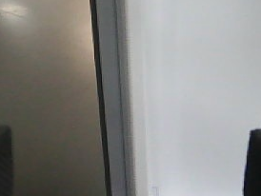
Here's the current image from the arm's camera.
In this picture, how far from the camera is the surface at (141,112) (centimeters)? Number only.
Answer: 45.1
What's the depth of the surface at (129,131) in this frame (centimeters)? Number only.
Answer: 46.9
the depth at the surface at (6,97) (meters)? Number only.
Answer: 2.053
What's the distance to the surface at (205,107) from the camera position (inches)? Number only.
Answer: 19.6
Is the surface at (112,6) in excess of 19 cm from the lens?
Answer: yes
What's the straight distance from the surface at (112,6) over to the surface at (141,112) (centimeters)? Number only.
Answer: 10.5
